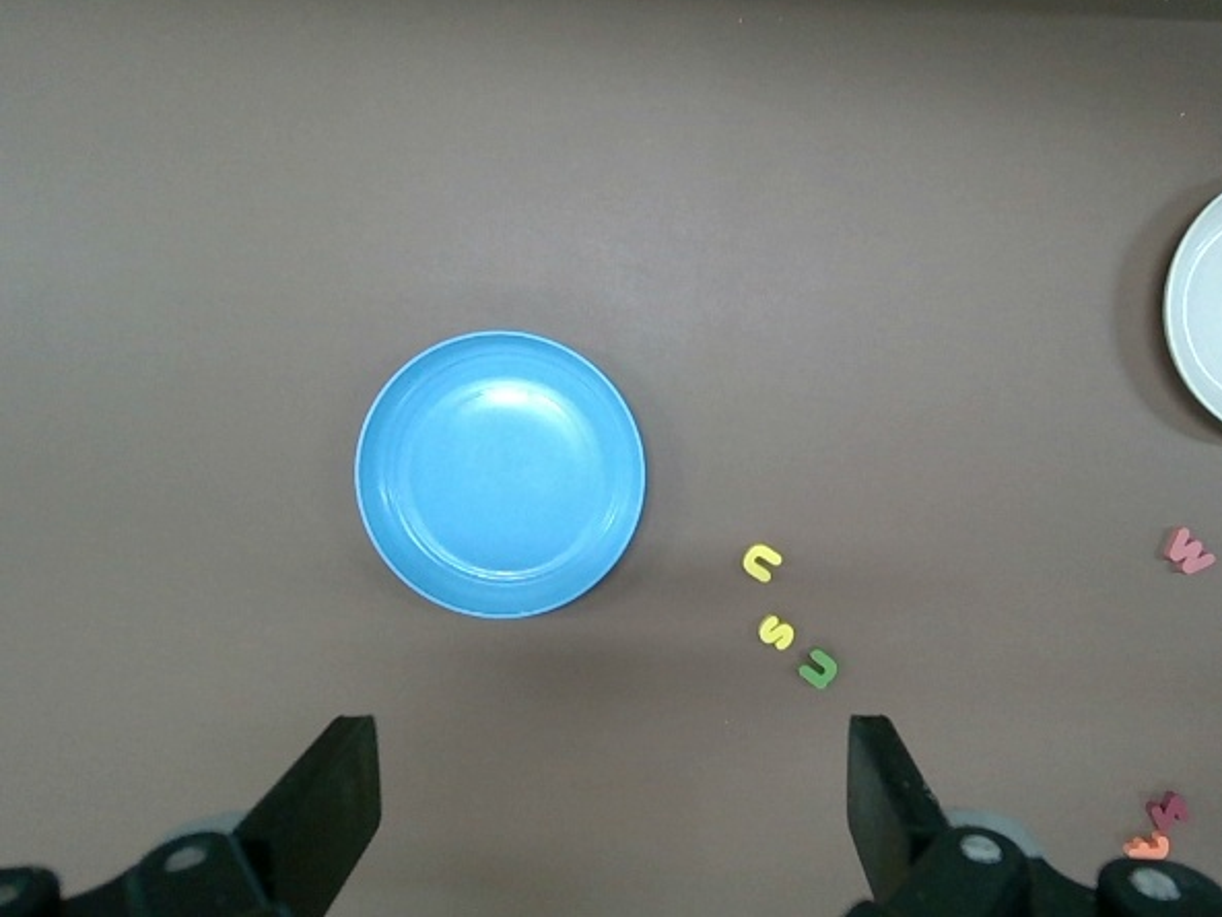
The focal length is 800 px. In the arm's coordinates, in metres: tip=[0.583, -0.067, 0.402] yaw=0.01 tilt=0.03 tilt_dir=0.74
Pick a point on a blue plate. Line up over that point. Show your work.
Blue plate: at (503, 474)
Where the gripper would land: (640, 483)
Gap right in the picture ≈ -0.097 m
Gap up in the picture ≈ 0.006 m
Picture right, in the arm's axes = (cos(yaw), sin(yaw)) = (cos(0.01), sin(0.01)) = (1.000, 0.010)
Picture up, in the arm's axes = (-sin(yaw), cos(yaw)) = (-0.010, 1.000)
Move = gap right · picture right + gap up · picture up = -0.097 · (1.000, 0.010) + 0.006 · (-0.010, 1.000) = (-0.097, 0.005) m
Target = tip + move = (0.583, -0.067) + (-0.097, 0.005) = (0.486, -0.062) m
Length of the move = √((-0.097)² + 0.005²) = 0.097 m
Already lined up (within 0.02 m)? 0.097 ≥ 0.02, so no
